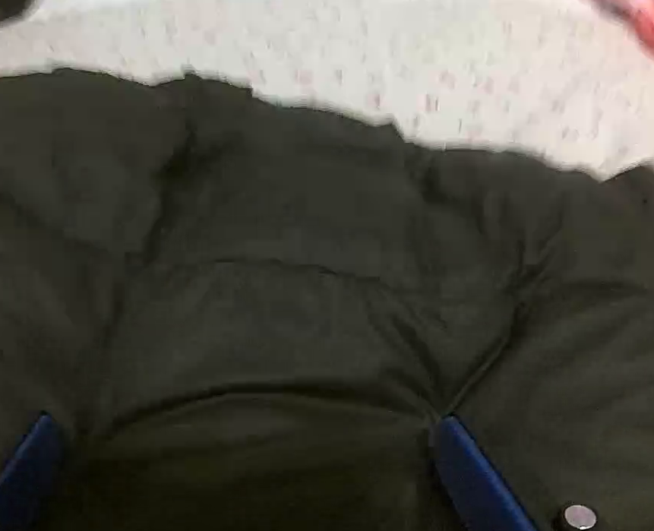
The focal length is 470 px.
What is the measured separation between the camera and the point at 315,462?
0.410ft

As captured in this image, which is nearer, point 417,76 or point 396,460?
point 396,460

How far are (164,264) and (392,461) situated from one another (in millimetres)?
94

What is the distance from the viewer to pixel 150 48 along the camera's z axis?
434mm

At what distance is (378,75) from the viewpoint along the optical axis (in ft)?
1.230

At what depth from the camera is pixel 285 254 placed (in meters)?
0.146

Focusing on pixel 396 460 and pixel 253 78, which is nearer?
pixel 396 460

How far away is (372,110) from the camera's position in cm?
34.1

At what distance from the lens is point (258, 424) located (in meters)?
0.129

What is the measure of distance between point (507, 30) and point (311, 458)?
500mm

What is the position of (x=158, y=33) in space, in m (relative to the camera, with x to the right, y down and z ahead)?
(-0.178, -0.264, 0.457)

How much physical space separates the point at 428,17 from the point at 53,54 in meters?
0.433

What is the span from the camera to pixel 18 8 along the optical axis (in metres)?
0.524

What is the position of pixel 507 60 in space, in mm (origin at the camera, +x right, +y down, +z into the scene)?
(184, -198, 407)

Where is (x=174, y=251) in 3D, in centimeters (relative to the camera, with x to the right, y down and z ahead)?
(-5.0, -0.5, 14.9)

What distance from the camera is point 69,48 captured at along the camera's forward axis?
45.1cm

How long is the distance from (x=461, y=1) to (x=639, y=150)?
0.295 meters

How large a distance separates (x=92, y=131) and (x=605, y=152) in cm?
36.5

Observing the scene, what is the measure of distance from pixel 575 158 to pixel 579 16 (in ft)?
1.141

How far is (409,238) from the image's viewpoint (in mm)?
155
